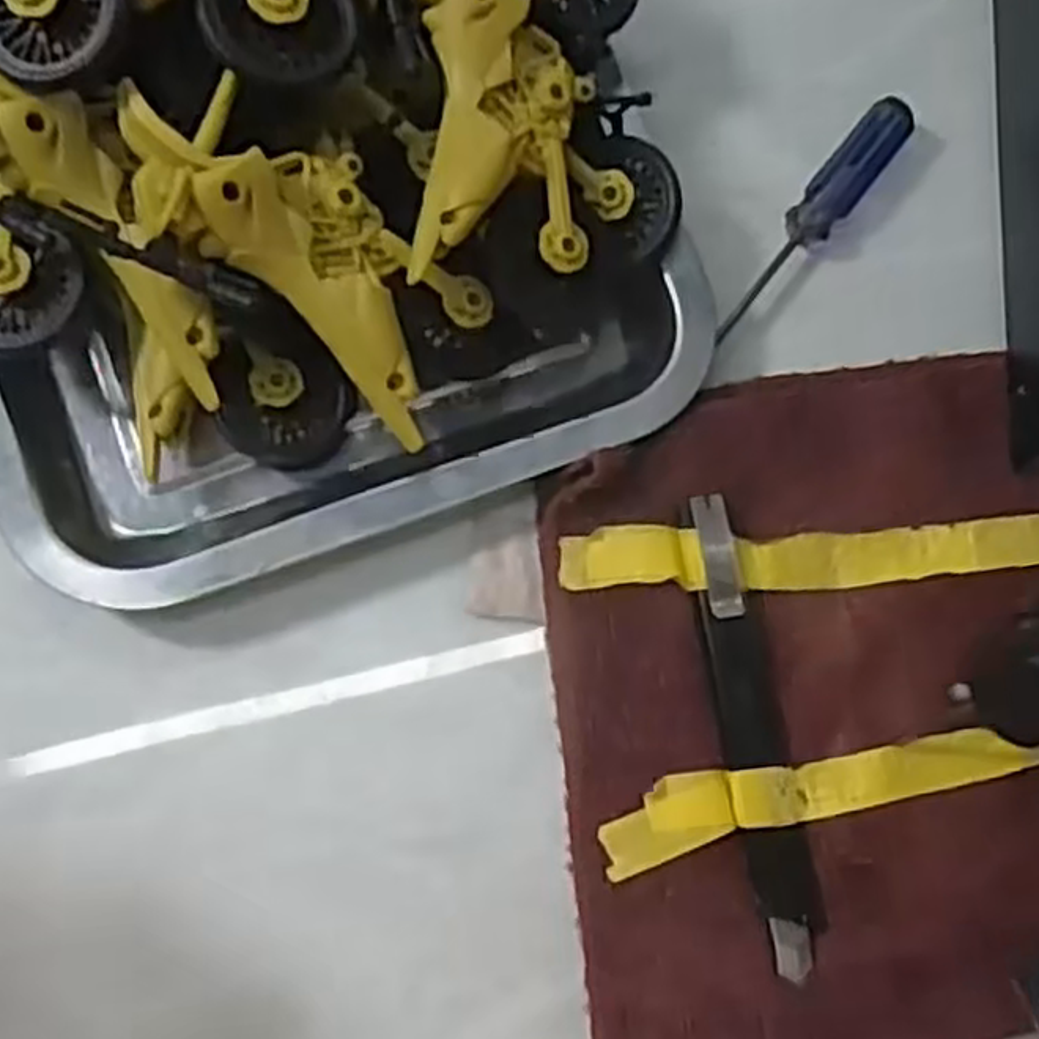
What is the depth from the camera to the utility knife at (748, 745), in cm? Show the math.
Opposite edges: (704, 495), (803, 987)
Physical span across the view: about 14.2 cm
Span in the image = sqrt((803 - 704)^2 + (987 - 495)^2) = 502 px
Focal length: about 1110 px
Distance from the camera = focal length * physical span / span in the image = 1110 * 14.2 / 502 = 31.4 cm
